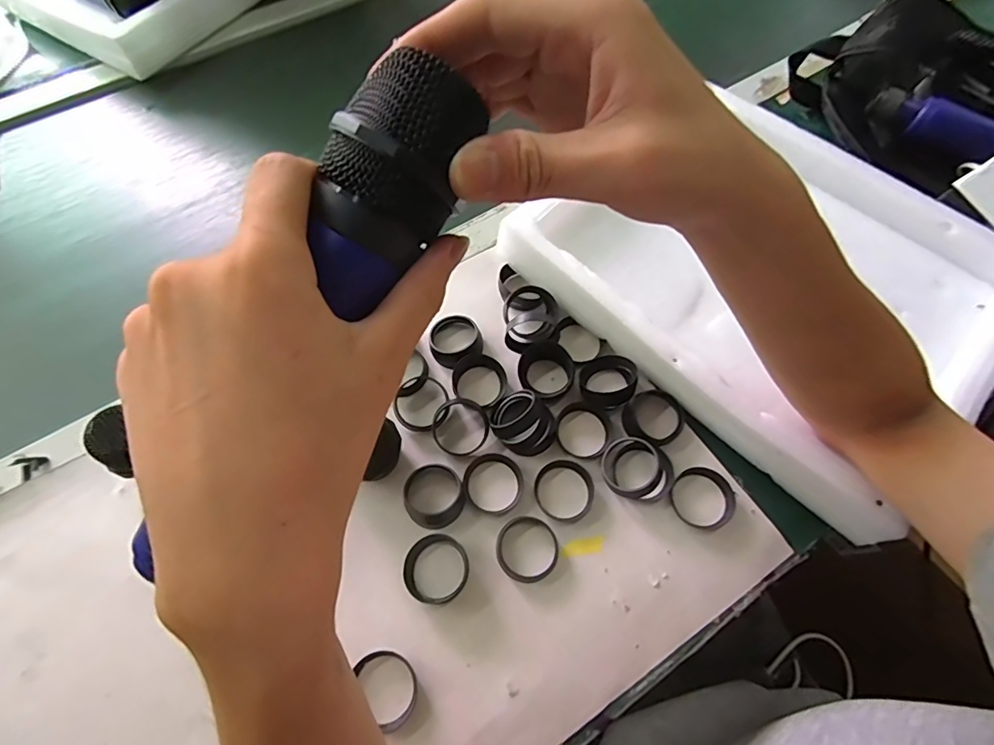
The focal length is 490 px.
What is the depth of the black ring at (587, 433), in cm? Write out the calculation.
Edge pixels: (583, 401), (583, 460)
Physical size ≈ 4.5 cm
Apparent size = 460 - 401 = 59 px
Depth = focal length · physical size / apparent size = 490 · 4.5 / 59 = 37.4 cm
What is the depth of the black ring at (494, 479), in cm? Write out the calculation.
Edge pixels: (493, 452), (493, 515)
Physical size ≈ 4.6 cm
Apparent size = 515 - 452 = 63 px
Depth = focal length · physical size / apparent size = 490 · 4.6 / 63 = 35.8 cm
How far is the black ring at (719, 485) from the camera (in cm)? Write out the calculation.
Edge pixels: (668, 498), (736, 498)
Physical size ≈ 5.0 cm
Apparent size = 736 - 668 = 68 px
Depth = focal length · physical size / apparent size = 490 · 5.0 / 68 = 36.0 cm
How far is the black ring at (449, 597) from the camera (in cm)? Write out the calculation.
Edge pixels: (435, 533), (435, 605)
Physical size ≈ 5.0 cm
Apparent size = 605 - 533 = 72 px
Depth = focal length · physical size / apparent size = 490 · 5.0 / 72 = 34.0 cm
